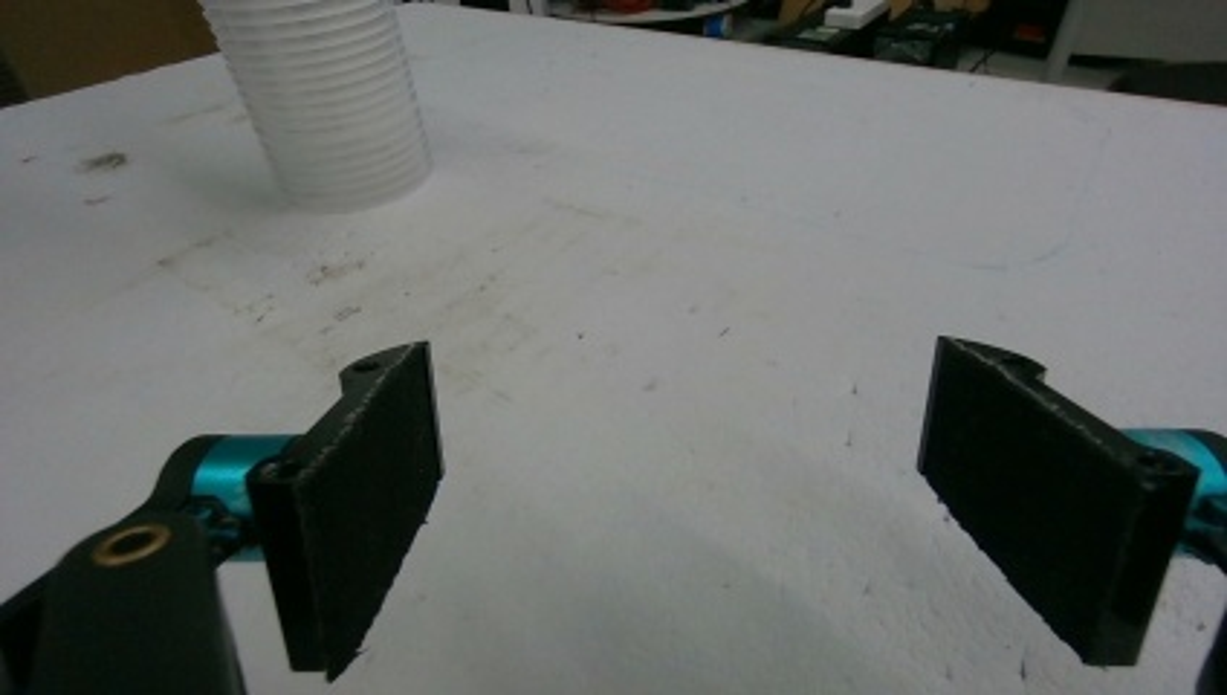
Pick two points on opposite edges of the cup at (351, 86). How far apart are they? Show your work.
Actual size ≈ 6.6 cm
Opposite edges: (249, 112), (409, 72)
Apparent size = sqrt((409 - 249)^2 + (112 - 72)^2) = 165 px
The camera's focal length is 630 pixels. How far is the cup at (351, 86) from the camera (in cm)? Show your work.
Distance from the camera = focal length * actual size / apparent size = 630 * 6.6 / 165 = 25.2 cm
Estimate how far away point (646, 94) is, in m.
0.360
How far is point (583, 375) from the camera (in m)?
0.182
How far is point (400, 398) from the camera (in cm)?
8.7
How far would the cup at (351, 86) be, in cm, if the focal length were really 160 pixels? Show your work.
Distance from the camera = focal length * actual size / apparent size = 160 * 6.6 / 165 = 6.4 cm
